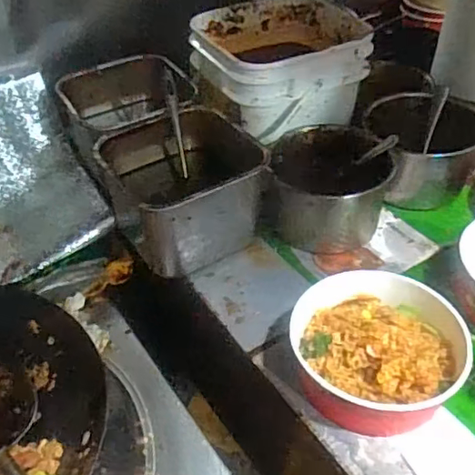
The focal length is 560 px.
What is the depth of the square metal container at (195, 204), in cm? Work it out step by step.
Edges: (116, 217), (269, 157)
True size: about 21.3 cm
Size in the image = sqrt((269 - 116)^2 + (217 - 157)^2) = 164 px
Depth = focal length * true size / size in the image = 560 * 21.3 / 164 = 72.7 cm
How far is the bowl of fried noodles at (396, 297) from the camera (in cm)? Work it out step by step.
Edges: (292, 350), (473, 350)
True size: about 18.0 cm
Size in the image = 473 - 292 = 181 px
Depth = focal length * true size / size in the image = 560 * 18.0 / 181 = 55.7 cm
